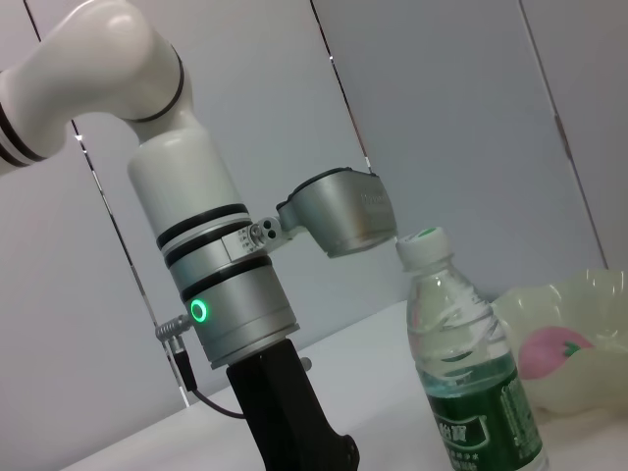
**Question:** The spot at pixel <182, 103> closer than the peach at <551, 352>? (Y/N)
**Answer:** Y.

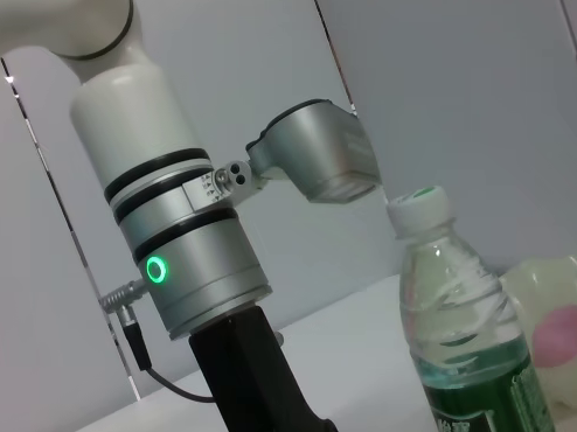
**Question:** The peach at <570, 335> closer than the spot at pixel <417, 321>? (Y/N)
**Answer:** N.

